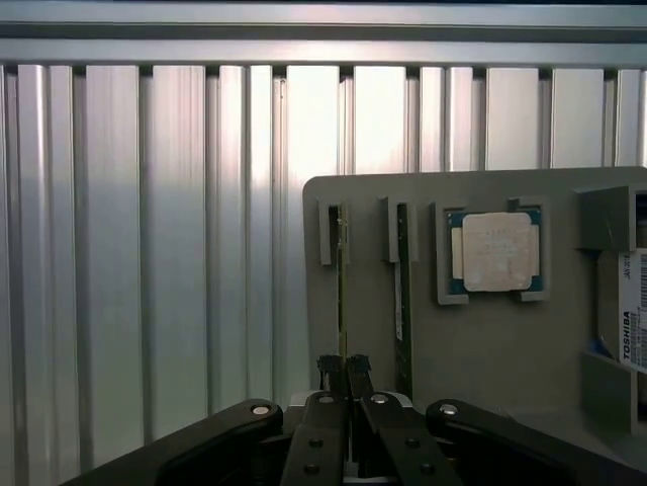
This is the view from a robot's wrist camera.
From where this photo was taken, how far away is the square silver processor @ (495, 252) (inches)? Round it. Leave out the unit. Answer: 9
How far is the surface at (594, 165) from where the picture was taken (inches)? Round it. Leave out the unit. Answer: 9
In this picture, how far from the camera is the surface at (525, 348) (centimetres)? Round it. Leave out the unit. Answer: 23
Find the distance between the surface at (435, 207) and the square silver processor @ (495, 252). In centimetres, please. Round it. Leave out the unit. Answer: 4
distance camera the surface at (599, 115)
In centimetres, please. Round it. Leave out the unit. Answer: 24
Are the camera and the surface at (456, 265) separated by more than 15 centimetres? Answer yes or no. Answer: yes
